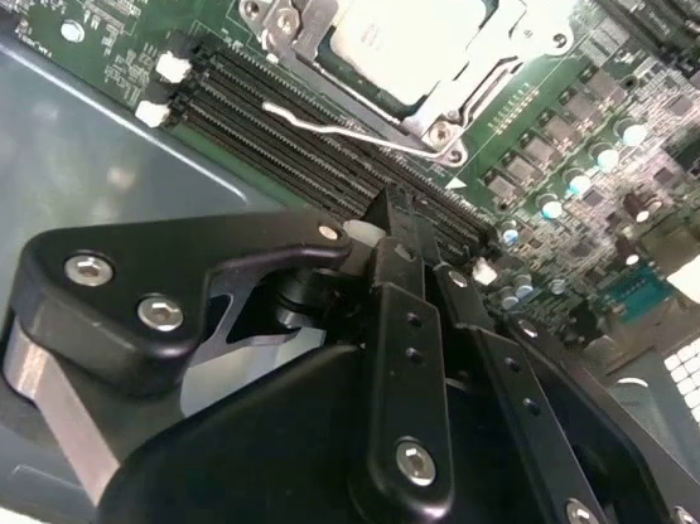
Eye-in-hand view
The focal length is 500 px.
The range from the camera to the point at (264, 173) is 0.21 meters.
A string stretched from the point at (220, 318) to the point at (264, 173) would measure 0.13 meters.
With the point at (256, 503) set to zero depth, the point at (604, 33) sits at 0.11 meters.
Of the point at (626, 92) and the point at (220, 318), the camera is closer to the point at (220, 318).
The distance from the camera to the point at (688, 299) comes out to 0.21 meters.
